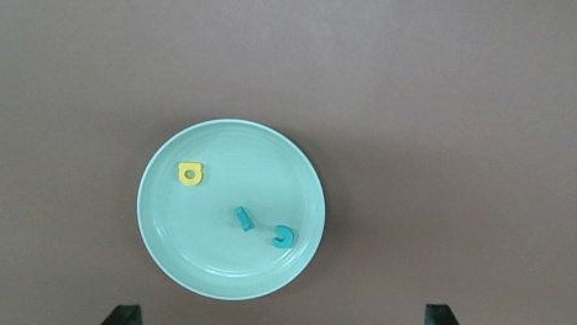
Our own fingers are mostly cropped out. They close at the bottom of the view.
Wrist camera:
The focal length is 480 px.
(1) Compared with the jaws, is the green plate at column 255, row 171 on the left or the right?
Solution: left
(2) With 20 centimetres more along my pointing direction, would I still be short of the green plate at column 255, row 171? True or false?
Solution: true
